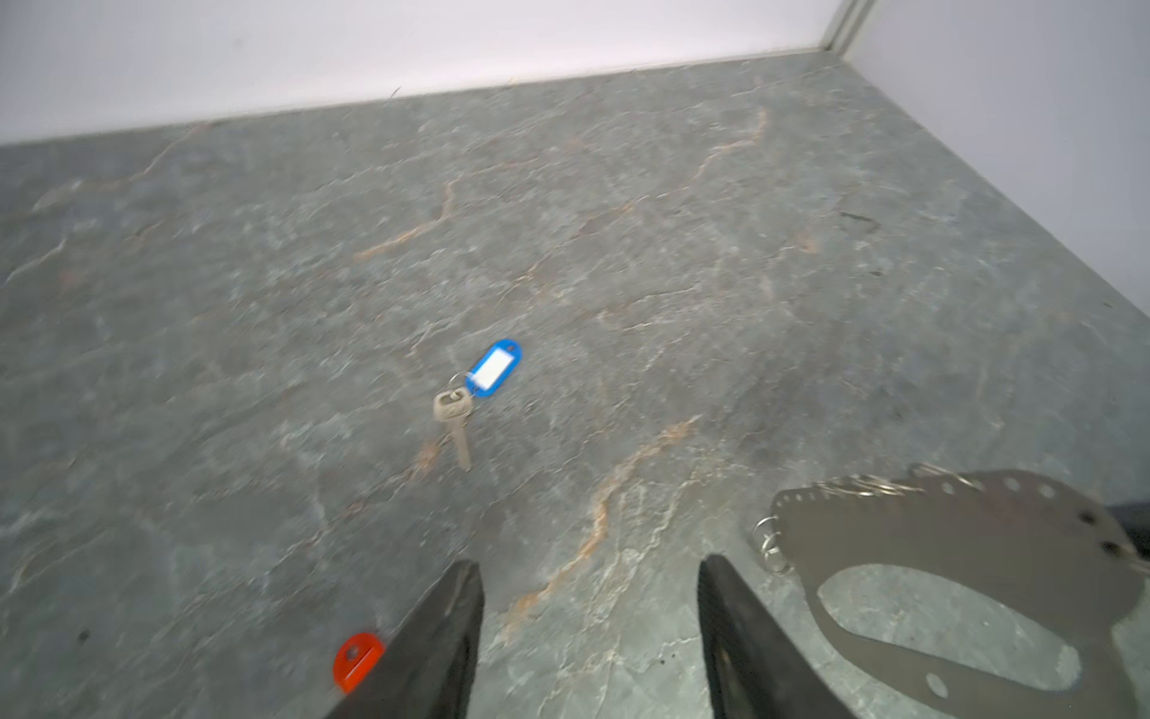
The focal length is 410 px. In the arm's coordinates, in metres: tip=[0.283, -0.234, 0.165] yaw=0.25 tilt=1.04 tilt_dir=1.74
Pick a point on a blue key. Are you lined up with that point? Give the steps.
Blue key: pixel (451, 408)
Going straight down, the gripper lands at: (541, 615)
Error right in the image ~ -0.065 m
Error up in the image ~ 0.110 m
Image right, in the arm's axes = (cos(yaw), sin(yaw)) = (cos(0.25), sin(0.25)) = (0.969, 0.247)
Image up, in the arm's axes = (-sin(yaw), cos(yaw)) = (-0.247, 0.969)
Move = error right * image right + error up * image up = -0.065 * (0.969, 0.247) + 0.110 * (-0.247, 0.969) = (-0.090, 0.091) m
Target = tip + move = (0.283, -0.234) + (-0.090, 0.091) = (0.193, -0.143) m
Distance to move = sqrt((-0.090)**2 + 0.091**2) = 0.128 m
Lined up (within 0.02 m)? 0.128 >= 0.02, so no
